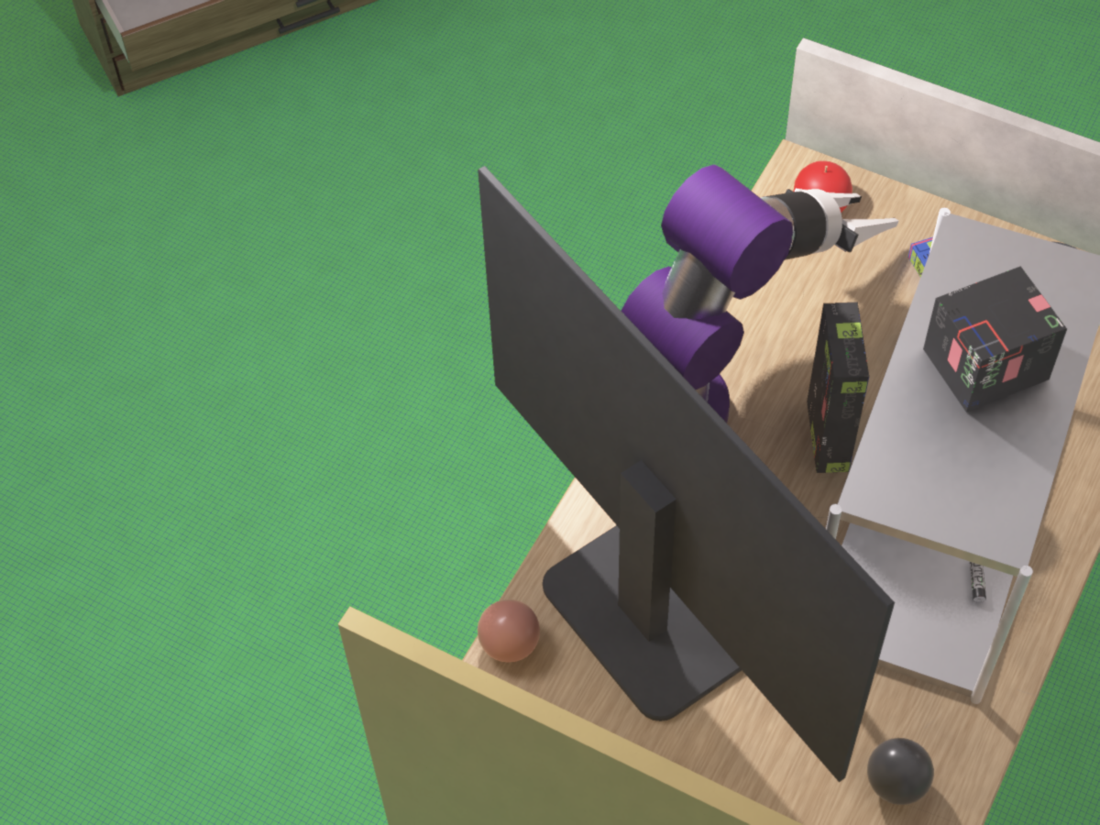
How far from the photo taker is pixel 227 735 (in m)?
2.880

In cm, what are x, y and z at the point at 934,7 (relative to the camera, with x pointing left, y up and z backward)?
(-77.7, 81.8, -373.6)

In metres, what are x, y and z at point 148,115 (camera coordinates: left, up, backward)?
(0.786, 0.582, -3.617)

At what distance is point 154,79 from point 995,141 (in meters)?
1.935

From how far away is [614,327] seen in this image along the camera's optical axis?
1677 millimetres

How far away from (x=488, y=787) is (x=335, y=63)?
7.296ft

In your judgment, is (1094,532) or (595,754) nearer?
(595,754)

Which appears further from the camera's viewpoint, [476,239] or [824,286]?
[476,239]

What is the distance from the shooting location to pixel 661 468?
5.778 ft

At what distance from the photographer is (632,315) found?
6.562 feet

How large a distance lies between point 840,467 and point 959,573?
0.183 m

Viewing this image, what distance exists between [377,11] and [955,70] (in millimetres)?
1166

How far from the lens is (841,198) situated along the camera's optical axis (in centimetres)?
217.4

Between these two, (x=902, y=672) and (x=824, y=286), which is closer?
(x=902, y=672)

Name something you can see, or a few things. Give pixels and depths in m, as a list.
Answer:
- monitor [674, 511]: 1.783 m

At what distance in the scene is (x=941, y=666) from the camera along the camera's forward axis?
195.2 centimetres

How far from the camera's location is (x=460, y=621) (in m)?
2.983

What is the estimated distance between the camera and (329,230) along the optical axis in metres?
3.444
